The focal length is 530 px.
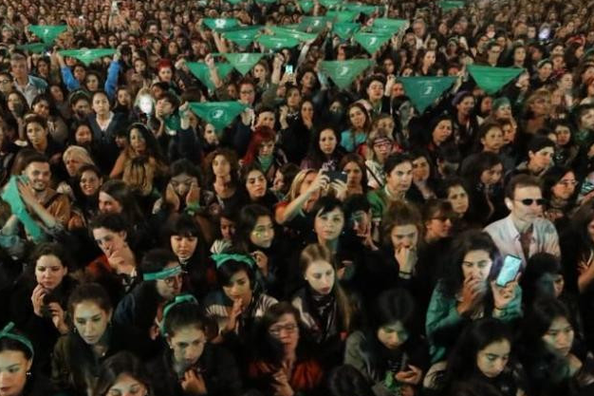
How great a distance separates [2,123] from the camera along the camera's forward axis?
19.4ft

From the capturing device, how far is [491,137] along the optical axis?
615cm

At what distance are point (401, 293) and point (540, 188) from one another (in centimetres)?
174

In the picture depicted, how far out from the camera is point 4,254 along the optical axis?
4.25 metres

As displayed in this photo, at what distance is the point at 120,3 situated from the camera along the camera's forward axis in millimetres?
17394

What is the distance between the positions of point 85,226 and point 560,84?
7372mm

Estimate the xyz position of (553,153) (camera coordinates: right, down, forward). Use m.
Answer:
(2.60, -0.44, 5.68)

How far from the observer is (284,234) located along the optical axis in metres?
4.79

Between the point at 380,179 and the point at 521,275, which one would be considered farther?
the point at 380,179

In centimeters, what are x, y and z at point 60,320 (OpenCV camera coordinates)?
(-154, 79, 327)

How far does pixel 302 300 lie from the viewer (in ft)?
11.5

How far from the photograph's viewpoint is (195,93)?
7.50 m

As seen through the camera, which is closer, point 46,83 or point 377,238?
point 377,238

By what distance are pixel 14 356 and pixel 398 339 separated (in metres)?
2.21

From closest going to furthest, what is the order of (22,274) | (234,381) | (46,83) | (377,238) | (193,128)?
1. (234,381)
2. (22,274)
3. (377,238)
4. (193,128)
5. (46,83)

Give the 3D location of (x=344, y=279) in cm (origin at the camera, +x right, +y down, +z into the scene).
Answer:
(34, 61, 390)

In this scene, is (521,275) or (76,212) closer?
(521,275)

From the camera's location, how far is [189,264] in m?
3.93

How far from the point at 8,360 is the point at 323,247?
2.07m

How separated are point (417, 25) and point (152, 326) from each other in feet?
37.3

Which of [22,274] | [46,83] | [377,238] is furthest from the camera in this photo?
[46,83]

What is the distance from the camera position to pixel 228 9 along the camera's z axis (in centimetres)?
1836

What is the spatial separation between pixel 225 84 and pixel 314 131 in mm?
3181
